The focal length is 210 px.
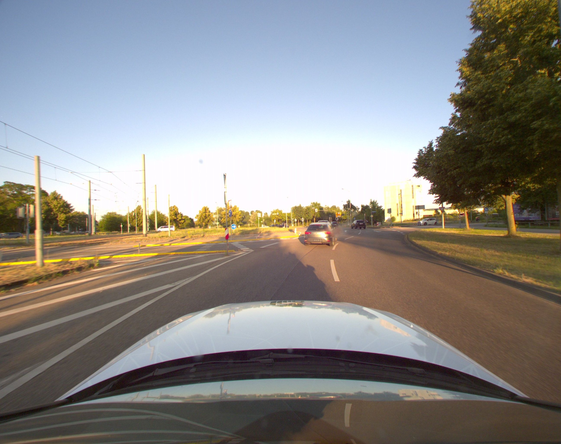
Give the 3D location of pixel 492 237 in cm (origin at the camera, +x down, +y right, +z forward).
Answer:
(120, 1568, 1579)

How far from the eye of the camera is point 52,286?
16.4 ft

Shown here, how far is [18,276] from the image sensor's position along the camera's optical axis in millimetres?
5245

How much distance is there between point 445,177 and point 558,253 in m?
4.93

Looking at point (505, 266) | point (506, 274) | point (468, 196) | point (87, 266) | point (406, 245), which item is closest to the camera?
point (506, 274)

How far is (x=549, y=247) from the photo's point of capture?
10.3m

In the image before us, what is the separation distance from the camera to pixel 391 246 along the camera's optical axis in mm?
11909

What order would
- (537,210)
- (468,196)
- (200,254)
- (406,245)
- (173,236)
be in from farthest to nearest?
1. (537,210)
2. (173,236)
3. (468,196)
4. (406,245)
5. (200,254)

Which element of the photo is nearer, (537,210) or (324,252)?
(324,252)

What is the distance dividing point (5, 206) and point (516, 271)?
311ft

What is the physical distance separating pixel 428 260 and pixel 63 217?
75.7 m

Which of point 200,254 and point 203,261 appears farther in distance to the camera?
point 200,254

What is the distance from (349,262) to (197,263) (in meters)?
5.52

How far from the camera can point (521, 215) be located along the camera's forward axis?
105ft

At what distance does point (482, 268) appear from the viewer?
6067 millimetres

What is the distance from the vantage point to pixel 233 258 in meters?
8.64

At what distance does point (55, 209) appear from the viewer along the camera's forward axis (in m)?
52.4

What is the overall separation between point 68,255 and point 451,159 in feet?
62.4

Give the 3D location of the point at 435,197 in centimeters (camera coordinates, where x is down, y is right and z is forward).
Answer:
(-184, 1207, 1677)

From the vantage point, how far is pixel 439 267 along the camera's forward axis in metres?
6.73

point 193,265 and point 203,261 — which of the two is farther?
point 203,261

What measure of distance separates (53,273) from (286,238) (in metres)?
13.8

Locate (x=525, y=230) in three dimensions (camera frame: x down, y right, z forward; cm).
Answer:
(97, 2395, 2088)
